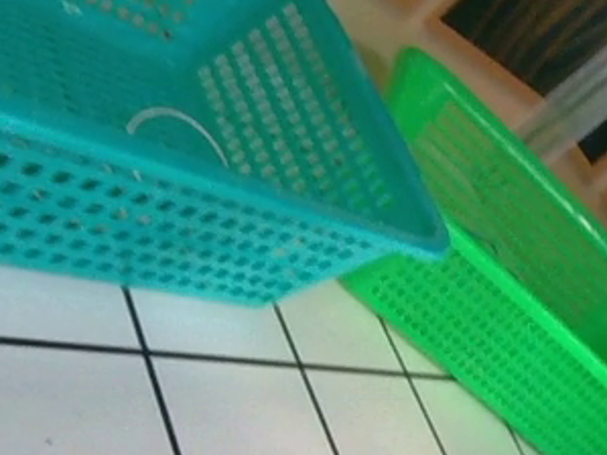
Which of the spot at (x=41, y=7) and the spot at (x=132, y=311) is the camera farther from? spot at (x=41, y=7)
What is the true 3D distance from the spot at (x=260, y=45) to the spot at (x=197, y=352)? Measure in inches. 8.4
Which is nearer to us in this shot, the spot at (x=260, y=45) or the spot at (x=197, y=352)? spot at (x=197, y=352)
Say whether the spot at (x=394, y=177) sits closer to the lens than the spot at (x=216, y=261) does. No.
